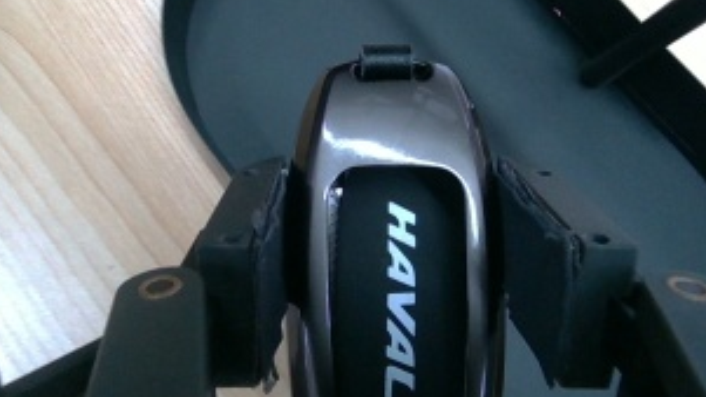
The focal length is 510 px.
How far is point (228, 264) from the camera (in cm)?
6.5
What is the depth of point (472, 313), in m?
0.080
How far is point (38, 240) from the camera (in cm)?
20.0
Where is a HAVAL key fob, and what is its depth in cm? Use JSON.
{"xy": [395, 325], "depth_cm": 7.9}
